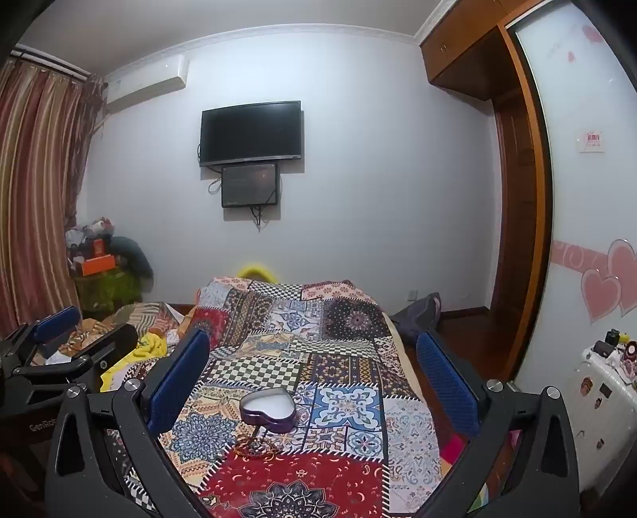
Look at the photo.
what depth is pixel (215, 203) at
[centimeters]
Roughly 167.7 cm

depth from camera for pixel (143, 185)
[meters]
Roughly 1.607 m

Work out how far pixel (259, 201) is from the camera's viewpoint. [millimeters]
Roughly 1614 mm

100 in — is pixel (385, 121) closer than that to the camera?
Yes

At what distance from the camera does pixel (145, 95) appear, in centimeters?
Roughly 140.1 cm

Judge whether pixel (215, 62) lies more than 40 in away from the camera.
Yes

